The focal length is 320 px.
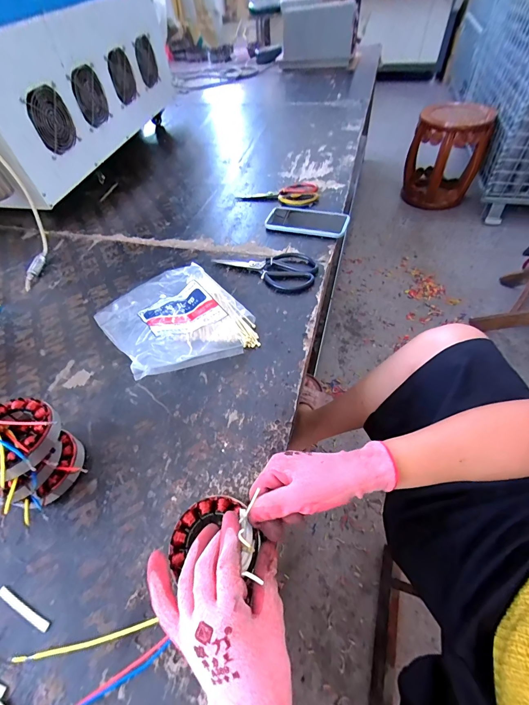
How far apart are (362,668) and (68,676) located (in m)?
0.66

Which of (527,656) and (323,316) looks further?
(323,316)

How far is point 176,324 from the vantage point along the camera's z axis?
19.02 inches

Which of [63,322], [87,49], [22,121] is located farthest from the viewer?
[87,49]

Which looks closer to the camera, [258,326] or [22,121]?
[258,326]

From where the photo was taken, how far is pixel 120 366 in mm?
488

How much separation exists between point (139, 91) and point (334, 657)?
5.086 ft

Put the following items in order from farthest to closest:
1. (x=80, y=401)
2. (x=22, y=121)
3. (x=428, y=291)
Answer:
1. (x=428, y=291)
2. (x=22, y=121)
3. (x=80, y=401)

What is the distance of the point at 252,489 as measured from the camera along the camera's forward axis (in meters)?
0.32

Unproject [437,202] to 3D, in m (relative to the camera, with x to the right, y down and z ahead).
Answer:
(0.850, -0.739, 1.552)

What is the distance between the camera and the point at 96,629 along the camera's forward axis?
0.29m

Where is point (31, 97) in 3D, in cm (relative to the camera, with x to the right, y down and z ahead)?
(-47.6, -52.2, 64.5)

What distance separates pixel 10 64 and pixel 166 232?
1.289 ft

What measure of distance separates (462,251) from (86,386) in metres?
1.53

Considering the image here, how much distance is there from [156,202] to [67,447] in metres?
0.65

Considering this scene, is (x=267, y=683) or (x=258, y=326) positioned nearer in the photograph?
(x=267, y=683)

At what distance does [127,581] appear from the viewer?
0.32m

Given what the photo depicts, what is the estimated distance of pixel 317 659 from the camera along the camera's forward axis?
26.68 inches

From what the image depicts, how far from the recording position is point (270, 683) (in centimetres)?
22.3

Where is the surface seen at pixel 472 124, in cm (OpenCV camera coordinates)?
(84.5, -92.4, 128.0)

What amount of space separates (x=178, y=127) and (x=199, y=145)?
196 mm

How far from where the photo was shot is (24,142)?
2.105ft

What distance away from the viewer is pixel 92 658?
11.09 inches
